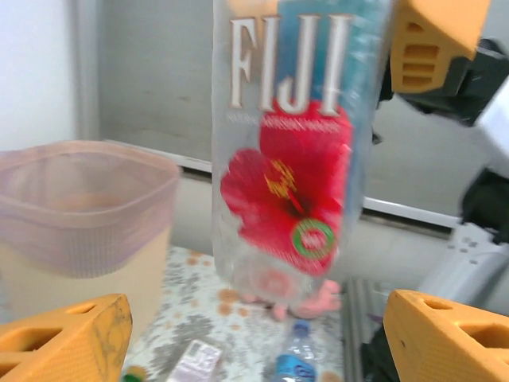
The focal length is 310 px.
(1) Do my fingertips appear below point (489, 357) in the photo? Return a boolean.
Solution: False.
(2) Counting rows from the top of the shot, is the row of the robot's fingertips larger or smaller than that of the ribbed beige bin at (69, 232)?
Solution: Larger.
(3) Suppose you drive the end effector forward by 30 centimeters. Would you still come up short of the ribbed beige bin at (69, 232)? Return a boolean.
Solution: False
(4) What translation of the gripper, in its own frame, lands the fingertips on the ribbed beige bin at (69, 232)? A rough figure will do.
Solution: 22 centimeters left, 13 centimeters down, 24 centimeters forward.
